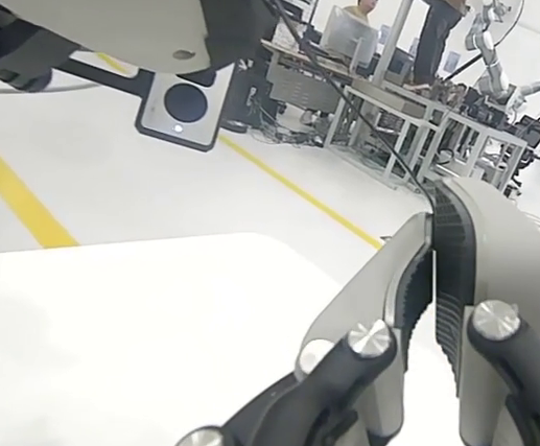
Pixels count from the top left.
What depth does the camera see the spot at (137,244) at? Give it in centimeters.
66.6 centimeters
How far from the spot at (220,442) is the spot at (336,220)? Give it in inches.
110.2 inches
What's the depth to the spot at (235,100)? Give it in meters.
3.938 meters
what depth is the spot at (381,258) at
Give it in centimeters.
10.3 centimeters
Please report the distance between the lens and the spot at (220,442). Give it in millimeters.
78 millimeters
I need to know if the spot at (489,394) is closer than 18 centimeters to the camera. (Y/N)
Y
